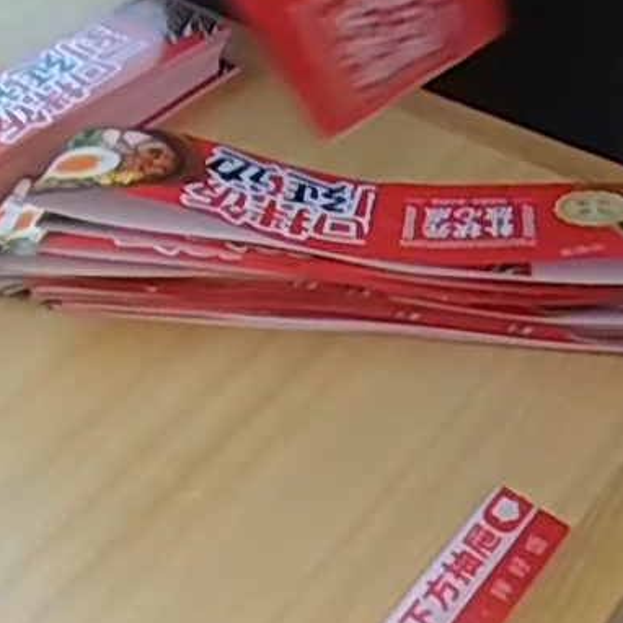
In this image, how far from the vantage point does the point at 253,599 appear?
425mm

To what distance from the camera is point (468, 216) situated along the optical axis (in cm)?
52.3

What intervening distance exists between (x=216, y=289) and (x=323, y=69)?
0.582 feet

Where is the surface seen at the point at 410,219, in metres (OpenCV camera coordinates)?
(0.049, -0.046, 0.520)

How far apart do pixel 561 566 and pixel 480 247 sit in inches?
6.16

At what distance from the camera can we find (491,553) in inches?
16.77

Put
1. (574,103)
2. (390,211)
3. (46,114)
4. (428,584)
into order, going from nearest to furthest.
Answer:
(428,584) < (390,211) < (46,114) < (574,103)

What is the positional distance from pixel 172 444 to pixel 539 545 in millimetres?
166

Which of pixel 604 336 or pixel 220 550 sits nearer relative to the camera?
pixel 220 550

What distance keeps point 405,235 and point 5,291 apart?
0.210 metres

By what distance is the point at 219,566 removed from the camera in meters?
0.434

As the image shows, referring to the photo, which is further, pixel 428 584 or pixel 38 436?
pixel 38 436

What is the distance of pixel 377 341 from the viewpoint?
0.505 meters

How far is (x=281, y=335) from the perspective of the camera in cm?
50.9

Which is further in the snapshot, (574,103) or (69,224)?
(574,103)

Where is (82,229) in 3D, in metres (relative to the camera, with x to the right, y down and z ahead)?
(-0.111, -0.040, 0.503)

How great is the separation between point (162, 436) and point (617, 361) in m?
0.214

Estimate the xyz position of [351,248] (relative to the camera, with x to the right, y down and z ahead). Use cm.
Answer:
(1.9, -3.0, 50.3)

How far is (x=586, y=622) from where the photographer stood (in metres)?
0.397

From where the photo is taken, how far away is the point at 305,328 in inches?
20.11

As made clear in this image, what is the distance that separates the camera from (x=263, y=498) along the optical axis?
1.502 ft

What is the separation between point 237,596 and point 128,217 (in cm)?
18.4

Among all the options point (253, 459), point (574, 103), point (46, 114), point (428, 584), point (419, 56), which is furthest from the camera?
point (574, 103)
